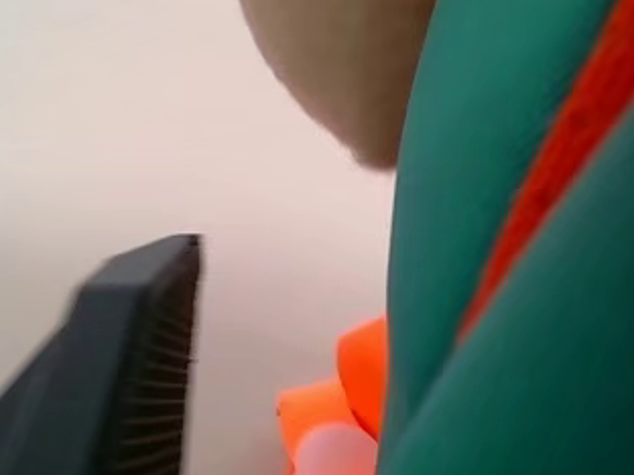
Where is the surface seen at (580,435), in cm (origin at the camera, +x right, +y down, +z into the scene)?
(1.7, 1.3, 5.2)

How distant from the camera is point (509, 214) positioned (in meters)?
0.07

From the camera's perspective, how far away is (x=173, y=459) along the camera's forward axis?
7.8cm

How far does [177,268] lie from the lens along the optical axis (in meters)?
0.09

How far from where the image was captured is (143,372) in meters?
0.07

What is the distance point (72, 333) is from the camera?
7.5 centimetres

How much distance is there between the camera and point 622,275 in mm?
56

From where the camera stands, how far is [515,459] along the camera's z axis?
0.180ft

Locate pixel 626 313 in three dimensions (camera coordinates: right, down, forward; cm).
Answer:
(2.1, 0.5, 5.4)

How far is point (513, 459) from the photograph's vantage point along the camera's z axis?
2.17 inches

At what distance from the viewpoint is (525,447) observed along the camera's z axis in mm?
54
